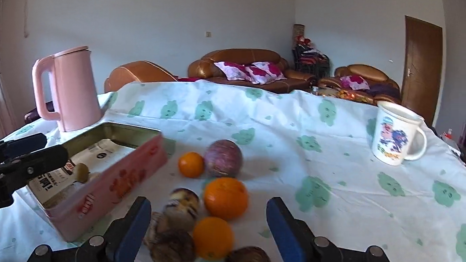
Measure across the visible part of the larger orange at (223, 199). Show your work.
Physical size ≈ 4.6 cm
Edges: (203, 199), (248, 199)
Size in the image = 248 − 203 = 45 px
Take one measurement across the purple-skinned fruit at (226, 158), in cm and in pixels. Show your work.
Physical size ≈ 4.9 cm
Edges: (203, 158), (242, 158)
Size in the image = 242 − 203 = 39 px
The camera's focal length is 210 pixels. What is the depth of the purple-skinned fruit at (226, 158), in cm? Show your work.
Distance = focal length × physical size ÷ size in the image = 210 × 4.9 ÷ 39 = 26.4 cm
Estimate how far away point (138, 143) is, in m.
0.34
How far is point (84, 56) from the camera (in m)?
0.42
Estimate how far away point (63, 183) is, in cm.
25.5
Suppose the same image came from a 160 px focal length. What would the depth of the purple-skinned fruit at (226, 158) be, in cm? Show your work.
Distance = focal length × physical size ÷ size in the image = 160 × 4.9 ÷ 39 = 20.1 cm
